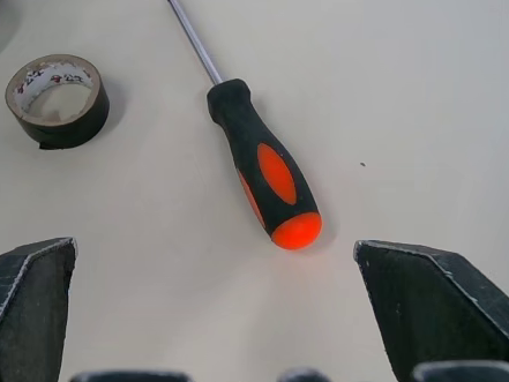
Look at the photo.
Any idea how far the black-and-orange screwdriver at [276, 187] is from the tape at [58, 127]?
Approximately 0.114 metres
Identify the one closer to the camera: the tape or the black-and-orange screwdriver.
The black-and-orange screwdriver
Before I do anything, I need to know how wide the tape is.
Approximately 0.050 metres
